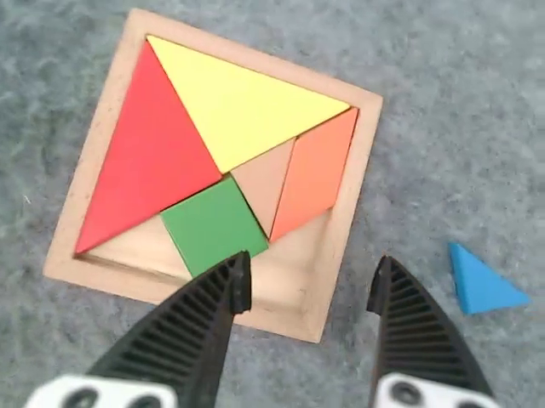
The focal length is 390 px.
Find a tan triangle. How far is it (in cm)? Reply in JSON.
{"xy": [265, 183], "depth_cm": 17.8}
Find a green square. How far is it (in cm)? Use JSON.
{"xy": [210, 223], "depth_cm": 17.3}
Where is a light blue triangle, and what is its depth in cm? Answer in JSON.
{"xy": [480, 286], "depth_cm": 19.0}
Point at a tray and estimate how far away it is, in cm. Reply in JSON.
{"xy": [361, 167], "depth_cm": 18.7}
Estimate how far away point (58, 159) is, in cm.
18.1
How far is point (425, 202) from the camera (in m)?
0.197
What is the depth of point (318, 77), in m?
0.189
